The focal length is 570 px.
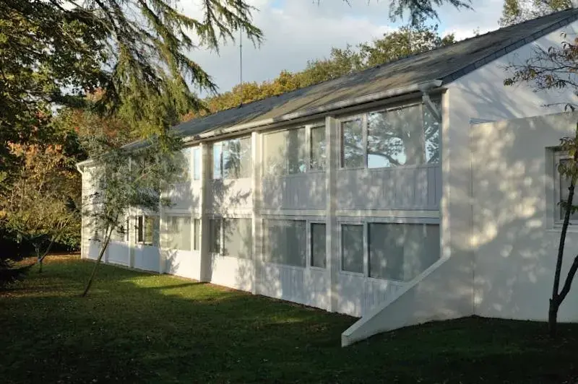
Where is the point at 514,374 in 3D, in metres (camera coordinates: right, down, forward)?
(2.79, 2.27, 7.01)

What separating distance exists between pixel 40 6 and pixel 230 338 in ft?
22.4

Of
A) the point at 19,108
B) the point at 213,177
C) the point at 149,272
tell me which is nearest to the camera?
the point at 19,108

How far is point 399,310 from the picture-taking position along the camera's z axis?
10.2 m

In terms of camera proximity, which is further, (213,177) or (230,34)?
(213,177)

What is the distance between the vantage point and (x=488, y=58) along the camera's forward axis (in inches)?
450

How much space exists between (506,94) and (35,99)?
1074 cm

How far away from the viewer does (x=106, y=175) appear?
53.6 ft

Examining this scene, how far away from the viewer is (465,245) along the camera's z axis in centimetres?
1082

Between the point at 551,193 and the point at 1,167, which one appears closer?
the point at 551,193

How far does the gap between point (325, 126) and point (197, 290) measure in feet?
23.2

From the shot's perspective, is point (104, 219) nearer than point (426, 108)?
No

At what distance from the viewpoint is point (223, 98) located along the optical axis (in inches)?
1901

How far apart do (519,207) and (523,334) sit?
95.8 inches

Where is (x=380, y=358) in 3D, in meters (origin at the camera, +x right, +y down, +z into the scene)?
(1.37, 2.51, 8.52)

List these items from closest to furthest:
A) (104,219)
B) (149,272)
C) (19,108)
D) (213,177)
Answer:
(19,108) → (104,219) → (213,177) → (149,272)

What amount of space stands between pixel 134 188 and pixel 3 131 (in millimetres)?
4127

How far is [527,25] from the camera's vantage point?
1373cm

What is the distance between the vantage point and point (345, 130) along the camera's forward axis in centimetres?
1359

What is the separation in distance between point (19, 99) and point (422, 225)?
9246 mm

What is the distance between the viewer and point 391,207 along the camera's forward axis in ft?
39.7

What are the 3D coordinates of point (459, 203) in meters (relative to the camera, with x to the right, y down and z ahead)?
(3.25, 0.21, 10.77)

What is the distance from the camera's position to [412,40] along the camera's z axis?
35062 mm
